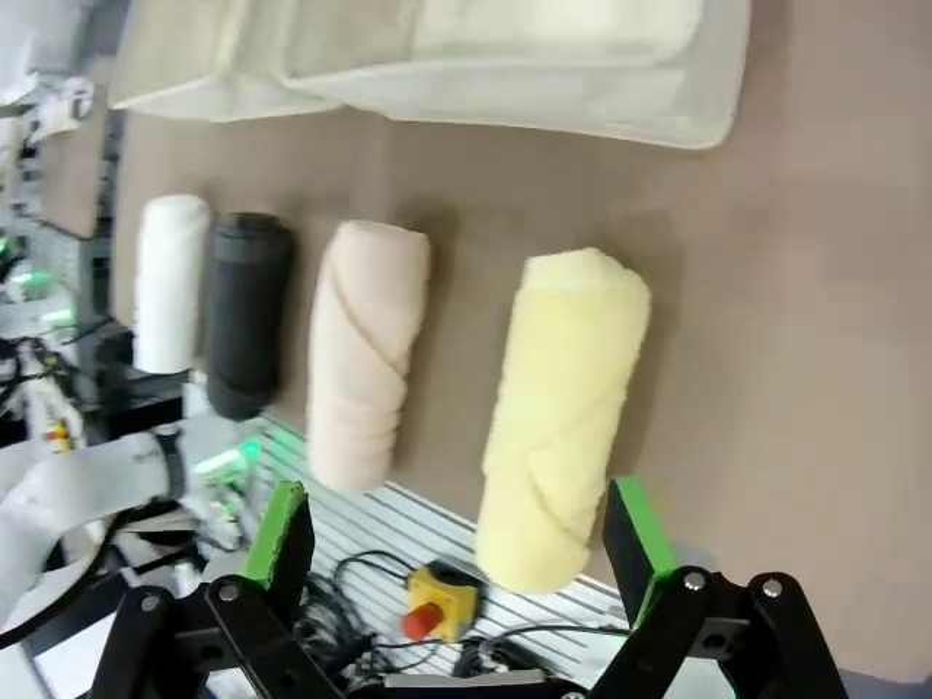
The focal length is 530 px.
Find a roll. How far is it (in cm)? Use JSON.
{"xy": [580, 312], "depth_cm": 27.2}
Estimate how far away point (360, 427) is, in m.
0.396
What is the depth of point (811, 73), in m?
0.235
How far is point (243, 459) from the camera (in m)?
0.817
